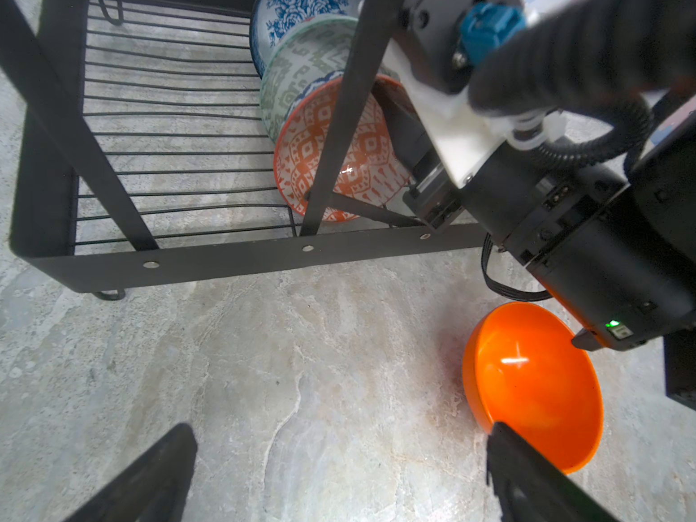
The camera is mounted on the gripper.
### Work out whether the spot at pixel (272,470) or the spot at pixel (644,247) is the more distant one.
the spot at pixel (272,470)

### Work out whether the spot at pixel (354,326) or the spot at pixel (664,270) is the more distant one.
the spot at pixel (354,326)

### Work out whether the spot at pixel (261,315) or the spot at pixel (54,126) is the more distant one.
the spot at pixel (261,315)

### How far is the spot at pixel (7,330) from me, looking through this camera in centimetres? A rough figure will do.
19 cm

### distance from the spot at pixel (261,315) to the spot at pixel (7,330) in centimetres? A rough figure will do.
16 cm

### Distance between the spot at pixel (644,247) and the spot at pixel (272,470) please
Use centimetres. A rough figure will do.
23 cm

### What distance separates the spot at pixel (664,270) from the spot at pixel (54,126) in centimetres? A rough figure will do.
23 cm

